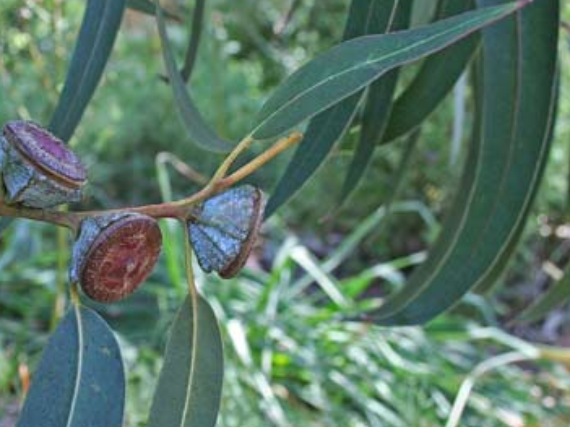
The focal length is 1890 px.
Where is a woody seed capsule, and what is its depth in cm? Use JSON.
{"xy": [226, 229], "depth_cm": 45.0}
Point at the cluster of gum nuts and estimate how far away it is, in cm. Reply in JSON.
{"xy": [49, 187], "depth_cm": 43.8}
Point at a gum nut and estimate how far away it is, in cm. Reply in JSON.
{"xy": [38, 166], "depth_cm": 43.6}
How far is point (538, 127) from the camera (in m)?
0.58
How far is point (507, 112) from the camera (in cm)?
58.3
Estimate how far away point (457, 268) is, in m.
0.61
